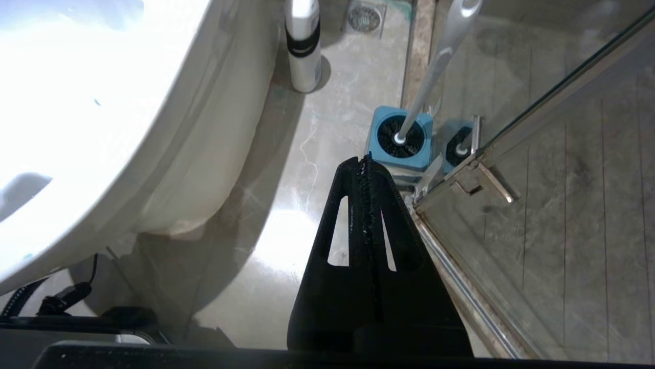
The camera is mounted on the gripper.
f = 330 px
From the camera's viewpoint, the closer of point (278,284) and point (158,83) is point (158,83).
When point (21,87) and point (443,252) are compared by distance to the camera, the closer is point (21,87).
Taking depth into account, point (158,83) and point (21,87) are 11.1 inches apart.
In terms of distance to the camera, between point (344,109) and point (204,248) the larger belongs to point (344,109).
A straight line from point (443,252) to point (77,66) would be 25.4 inches long.
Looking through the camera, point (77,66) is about 18.0 inches away.
